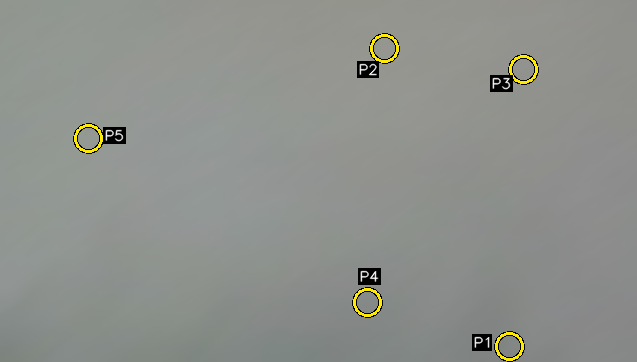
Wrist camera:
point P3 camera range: 9.0 inches
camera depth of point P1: 6.9 inches
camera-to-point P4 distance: 7.1 inches
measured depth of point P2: 9.1 inches
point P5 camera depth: 8.1 inches
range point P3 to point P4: 3.6 inches
